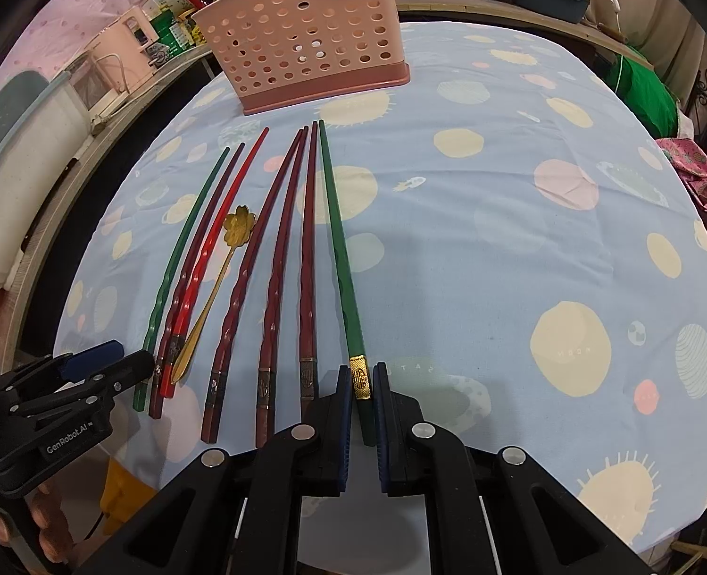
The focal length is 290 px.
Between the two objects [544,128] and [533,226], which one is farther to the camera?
[544,128]

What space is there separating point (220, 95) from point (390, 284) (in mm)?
428

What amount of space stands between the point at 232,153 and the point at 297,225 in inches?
5.41

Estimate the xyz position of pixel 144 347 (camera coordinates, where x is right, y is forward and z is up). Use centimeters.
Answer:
(-14.7, 16.4, -4.0)

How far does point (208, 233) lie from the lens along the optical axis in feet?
0.643

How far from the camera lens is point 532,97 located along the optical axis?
18.9cm

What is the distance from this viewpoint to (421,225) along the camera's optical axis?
0.154 meters

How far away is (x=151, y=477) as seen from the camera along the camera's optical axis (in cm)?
12.4

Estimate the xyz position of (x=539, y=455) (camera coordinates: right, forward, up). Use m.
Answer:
(0.080, 0.091, -0.071)

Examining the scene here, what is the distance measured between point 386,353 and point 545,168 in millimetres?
159

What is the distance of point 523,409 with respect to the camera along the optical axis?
0.103 m

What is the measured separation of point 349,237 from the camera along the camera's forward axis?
16.2cm

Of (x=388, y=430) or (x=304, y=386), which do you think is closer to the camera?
(x=388, y=430)

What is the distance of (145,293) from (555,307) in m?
0.272

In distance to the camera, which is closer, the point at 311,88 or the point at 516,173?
the point at 516,173

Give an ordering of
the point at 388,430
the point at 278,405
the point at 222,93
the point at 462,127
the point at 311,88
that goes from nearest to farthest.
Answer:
the point at 388,430 → the point at 278,405 → the point at 462,127 → the point at 311,88 → the point at 222,93

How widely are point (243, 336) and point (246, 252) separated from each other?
0.052 metres

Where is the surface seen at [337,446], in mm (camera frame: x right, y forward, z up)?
(-5, 70, -42)

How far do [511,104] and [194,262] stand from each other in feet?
0.932

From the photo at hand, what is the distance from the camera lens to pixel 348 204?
6.82 inches

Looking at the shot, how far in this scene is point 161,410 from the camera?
142 mm

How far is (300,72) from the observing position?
22.5 centimetres

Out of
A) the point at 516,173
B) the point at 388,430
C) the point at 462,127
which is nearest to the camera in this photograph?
the point at 388,430
